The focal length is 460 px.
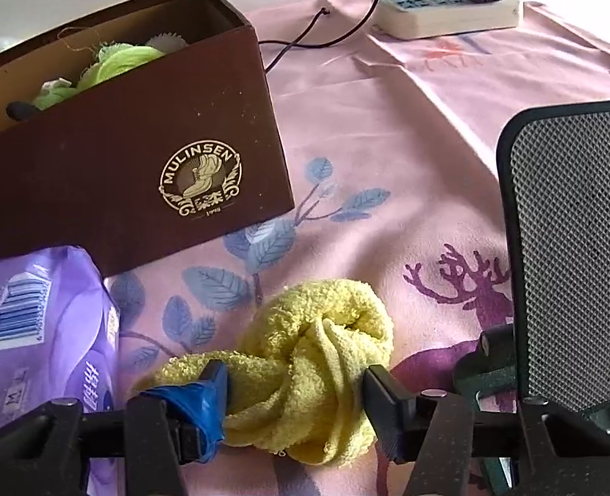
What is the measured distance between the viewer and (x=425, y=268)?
0.723ft

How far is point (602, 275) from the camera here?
0.099 m

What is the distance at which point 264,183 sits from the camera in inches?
9.80

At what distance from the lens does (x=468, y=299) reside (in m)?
0.204

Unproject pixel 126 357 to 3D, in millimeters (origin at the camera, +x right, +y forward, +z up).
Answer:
(-86, 208, -53)

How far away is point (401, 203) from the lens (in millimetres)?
261

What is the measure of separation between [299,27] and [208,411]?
0.512m

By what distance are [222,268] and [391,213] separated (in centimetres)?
9.7

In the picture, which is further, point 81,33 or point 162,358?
point 81,33

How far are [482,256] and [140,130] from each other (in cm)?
17.3

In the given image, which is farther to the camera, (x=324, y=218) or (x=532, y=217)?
(x=324, y=218)

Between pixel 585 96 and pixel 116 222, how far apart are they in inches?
14.63

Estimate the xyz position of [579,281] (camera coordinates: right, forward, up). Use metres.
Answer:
(0.067, 0.099, -0.008)

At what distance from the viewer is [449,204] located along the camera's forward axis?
0.253 metres

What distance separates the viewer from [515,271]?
0.099 meters

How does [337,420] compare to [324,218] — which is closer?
[337,420]

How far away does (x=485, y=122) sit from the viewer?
31.4 cm

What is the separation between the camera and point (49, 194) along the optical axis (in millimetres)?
194

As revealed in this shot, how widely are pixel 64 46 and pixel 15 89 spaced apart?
0.060 metres

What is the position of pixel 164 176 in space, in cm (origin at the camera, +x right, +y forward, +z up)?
(-6.9, 21.8, 3.5)

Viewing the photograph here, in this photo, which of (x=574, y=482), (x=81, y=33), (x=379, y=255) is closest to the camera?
(x=574, y=482)

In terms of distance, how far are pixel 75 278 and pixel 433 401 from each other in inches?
6.16

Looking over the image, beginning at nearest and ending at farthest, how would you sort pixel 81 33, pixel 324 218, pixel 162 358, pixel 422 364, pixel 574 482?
pixel 574 482
pixel 422 364
pixel 162 358
pixel 324 218
pixel 81 33
